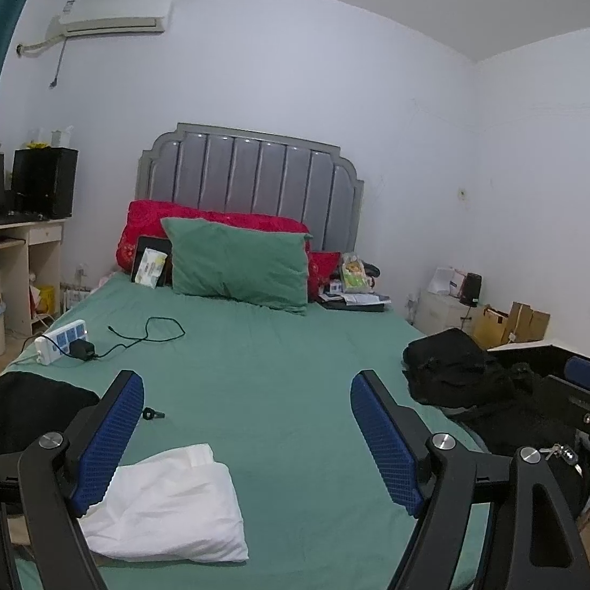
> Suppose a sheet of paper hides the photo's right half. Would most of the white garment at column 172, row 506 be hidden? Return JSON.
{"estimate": "no"}
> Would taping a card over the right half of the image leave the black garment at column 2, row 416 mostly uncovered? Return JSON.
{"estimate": "yes"}
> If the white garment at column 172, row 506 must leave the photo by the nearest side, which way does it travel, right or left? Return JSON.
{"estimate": "left"}
